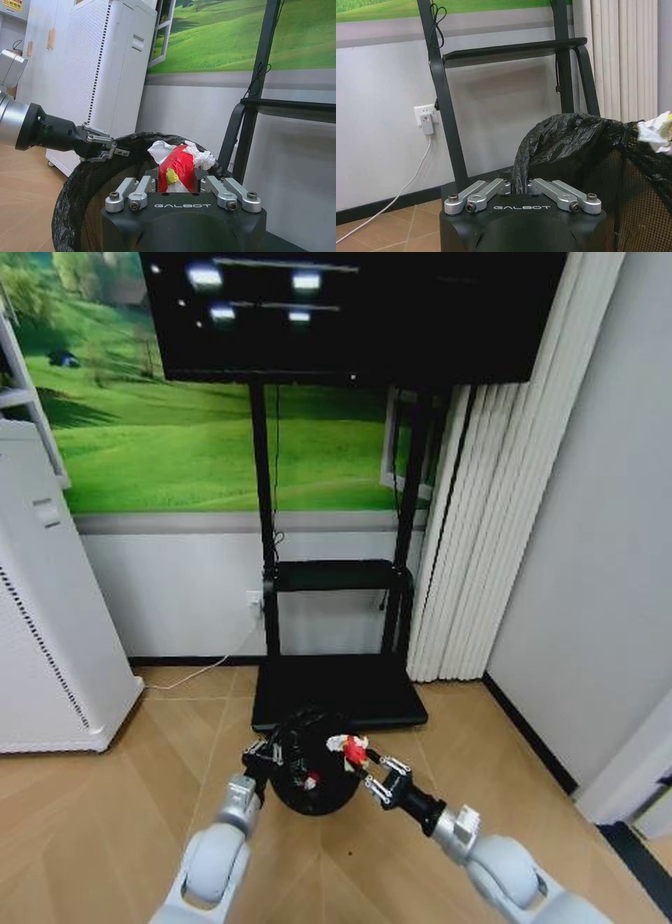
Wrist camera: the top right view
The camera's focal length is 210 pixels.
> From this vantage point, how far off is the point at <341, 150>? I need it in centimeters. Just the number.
83.0
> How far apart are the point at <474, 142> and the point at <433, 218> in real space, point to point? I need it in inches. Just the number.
14.3
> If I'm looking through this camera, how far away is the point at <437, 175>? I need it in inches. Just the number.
37.5
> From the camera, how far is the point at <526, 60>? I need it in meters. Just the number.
0.951
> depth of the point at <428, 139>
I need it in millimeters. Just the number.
909
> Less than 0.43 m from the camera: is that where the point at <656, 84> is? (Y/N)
N
